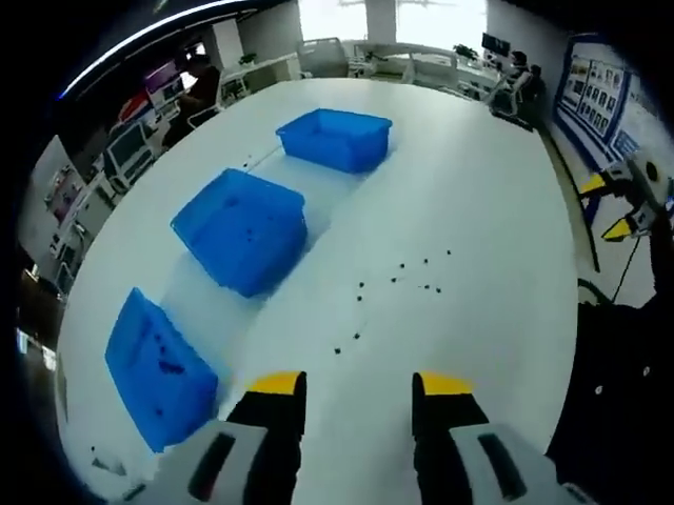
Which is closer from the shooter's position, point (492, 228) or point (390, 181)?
point (492, 228)

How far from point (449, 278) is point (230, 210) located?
30.9cm

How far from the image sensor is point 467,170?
31.0 centimetres

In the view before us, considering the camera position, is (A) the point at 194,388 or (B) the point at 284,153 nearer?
(A) the point at 194,388

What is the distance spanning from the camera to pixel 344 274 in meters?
0.23

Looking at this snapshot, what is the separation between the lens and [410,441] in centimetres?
14.9

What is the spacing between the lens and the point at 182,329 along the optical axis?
0.21 metres

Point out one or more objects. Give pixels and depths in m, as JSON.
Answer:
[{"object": "white table", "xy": [475, 200], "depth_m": 0.276}]

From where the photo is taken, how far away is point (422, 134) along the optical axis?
0.37 m

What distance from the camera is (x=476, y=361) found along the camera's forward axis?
0.18m

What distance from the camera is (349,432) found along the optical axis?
15.6cm

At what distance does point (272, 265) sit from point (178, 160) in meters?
0.57

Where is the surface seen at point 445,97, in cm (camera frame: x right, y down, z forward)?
(32.1, -60.0, 52.8)

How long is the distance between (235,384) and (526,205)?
1.553 ft

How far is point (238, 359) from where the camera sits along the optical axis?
0.627 feet

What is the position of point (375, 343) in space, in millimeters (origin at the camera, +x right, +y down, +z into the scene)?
(21, 65, 195)

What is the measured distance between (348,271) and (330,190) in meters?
0.13

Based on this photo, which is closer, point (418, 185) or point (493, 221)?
point (493, 221)
